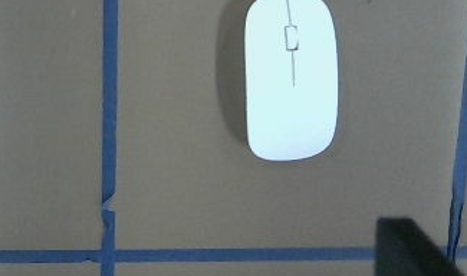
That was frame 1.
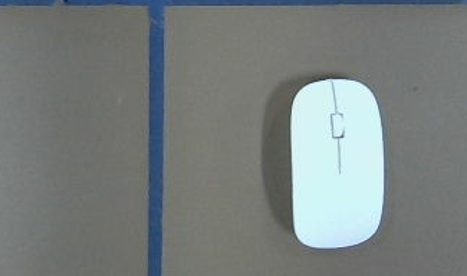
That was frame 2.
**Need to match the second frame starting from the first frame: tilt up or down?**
up

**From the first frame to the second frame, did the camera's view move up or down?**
up

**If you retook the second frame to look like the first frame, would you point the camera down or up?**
down

